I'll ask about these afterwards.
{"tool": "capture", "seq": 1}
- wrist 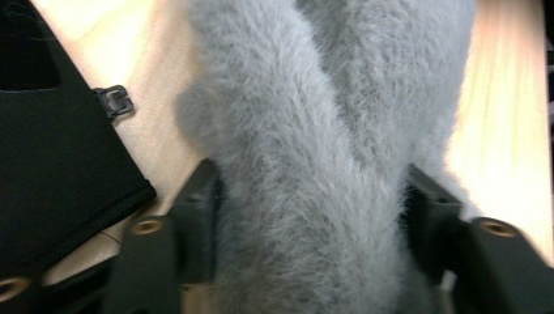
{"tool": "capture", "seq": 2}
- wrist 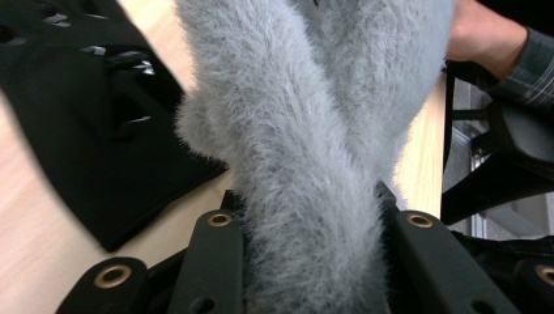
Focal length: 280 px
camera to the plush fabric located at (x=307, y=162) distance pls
75 millimetres from the camera.
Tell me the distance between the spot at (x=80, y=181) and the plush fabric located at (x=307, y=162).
~147 millimetres
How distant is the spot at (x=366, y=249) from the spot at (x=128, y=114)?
Roughly 169 millimetres.
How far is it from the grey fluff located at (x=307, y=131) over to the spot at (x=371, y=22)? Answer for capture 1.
Estimated: 40 millimetres.
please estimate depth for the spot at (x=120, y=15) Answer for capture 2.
213 millimetres from the camera.
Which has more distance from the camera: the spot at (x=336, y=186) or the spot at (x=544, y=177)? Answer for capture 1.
The spot at (x=544, y=177) is further.
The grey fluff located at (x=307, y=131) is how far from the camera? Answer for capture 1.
Looks like 78 millimetres.
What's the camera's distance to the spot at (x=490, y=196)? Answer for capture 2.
Looks like 425 millimetres.
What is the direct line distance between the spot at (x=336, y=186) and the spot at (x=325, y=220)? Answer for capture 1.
Approximately 9 millimetres.
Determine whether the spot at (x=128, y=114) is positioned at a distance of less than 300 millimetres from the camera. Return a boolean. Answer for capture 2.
true
